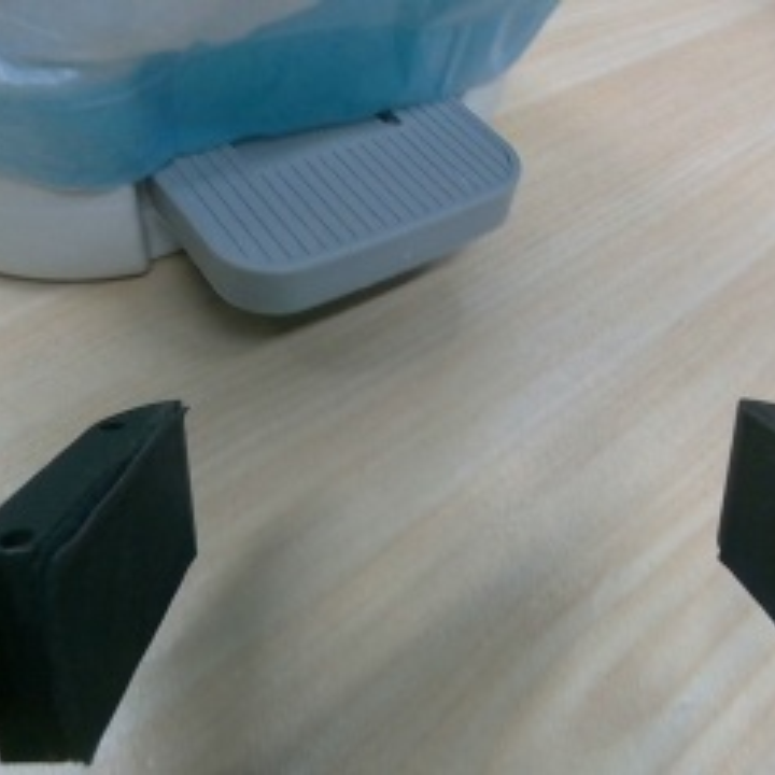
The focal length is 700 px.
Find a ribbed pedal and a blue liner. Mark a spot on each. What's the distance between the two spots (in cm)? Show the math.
Ribbed pedal: pixel (340, 201), depth ~ 13.1 cm
Blue liner: pixel (124, 82), depth ~ 10.6 cm
Difference in the image plane ~ 3.3 cm
Depth difference = 13.1 - 10.6 = 2.5 cm
Straight-line distance = sqrt(difference in the image plane**2 + depth difference**2) = sqrt(3.3**2 + 2.5**2) = 4.1 cm
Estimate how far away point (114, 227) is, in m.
0.135
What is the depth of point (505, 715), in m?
0.111
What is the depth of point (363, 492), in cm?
13.0
